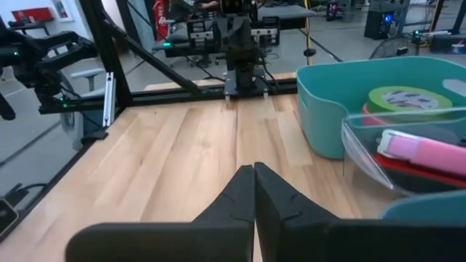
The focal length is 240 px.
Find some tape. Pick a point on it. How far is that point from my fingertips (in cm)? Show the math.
Where the fingertips would meet: at (254, 173), depth ≈ 10.9 cm
Tape: at (390, 98), depth ≈ 42.1 cm
Forward = object depth − fingertip depth = 42.1 − 10.9 = 31.2 cm
Right of the fingertips ≈ 27.6 cm
Down from the fingertips ≈ -8.1 cm
Total distance = √(forward² + right² + down²) = √(31.2² + 27.6² + (-8.1)²) = 42.4 cm
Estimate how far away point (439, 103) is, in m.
0.387
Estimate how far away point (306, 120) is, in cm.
42.0
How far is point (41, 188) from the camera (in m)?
0.420
